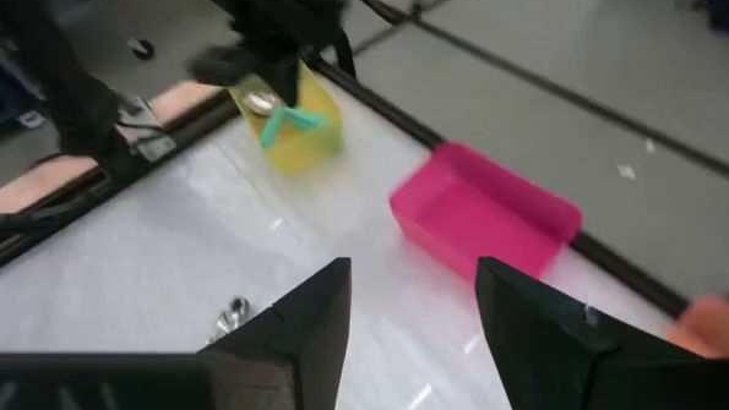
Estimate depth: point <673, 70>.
1.76m

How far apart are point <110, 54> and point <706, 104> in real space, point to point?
3.34m

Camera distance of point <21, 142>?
2.24m

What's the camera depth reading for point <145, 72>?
2.45m

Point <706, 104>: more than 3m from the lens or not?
No

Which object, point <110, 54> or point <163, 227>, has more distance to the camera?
Point <110, 54>

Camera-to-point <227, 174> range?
0.63m

